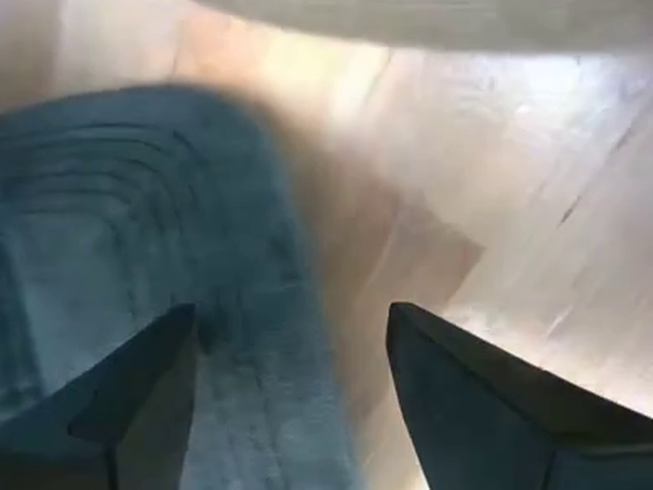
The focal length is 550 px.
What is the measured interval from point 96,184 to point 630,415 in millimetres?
109

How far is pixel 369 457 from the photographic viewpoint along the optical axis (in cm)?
13.4

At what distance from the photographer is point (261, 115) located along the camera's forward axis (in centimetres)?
11.9

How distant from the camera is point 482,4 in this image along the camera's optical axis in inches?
3.94

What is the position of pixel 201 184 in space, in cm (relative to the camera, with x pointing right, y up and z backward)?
(-2.8, 1.4, -12.1)

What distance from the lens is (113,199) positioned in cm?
12.3

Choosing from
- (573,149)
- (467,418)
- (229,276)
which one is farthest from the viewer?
(229,276)

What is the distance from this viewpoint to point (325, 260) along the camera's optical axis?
122 mm

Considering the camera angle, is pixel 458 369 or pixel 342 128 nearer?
pixel 458 369

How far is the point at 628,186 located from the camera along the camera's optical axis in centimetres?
10.0

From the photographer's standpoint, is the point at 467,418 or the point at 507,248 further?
the point at 507,248

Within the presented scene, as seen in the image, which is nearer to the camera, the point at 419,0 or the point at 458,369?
the point at 458,369

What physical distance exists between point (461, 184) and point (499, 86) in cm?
1.9

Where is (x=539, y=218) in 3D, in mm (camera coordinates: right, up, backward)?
(39, 5, -108)

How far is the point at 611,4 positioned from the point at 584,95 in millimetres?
14

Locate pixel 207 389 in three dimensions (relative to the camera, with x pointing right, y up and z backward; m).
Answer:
(-0.029, -0.035, -0.130)

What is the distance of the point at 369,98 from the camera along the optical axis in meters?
0.112

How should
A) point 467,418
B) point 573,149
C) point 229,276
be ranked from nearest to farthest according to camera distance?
point 467,418
point 573,149
point 229,276

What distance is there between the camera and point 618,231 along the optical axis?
0.338 feet

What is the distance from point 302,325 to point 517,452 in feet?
0.206

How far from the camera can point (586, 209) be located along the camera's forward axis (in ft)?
0.342

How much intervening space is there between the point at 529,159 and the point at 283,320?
60 mm

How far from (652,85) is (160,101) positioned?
0.092 meters
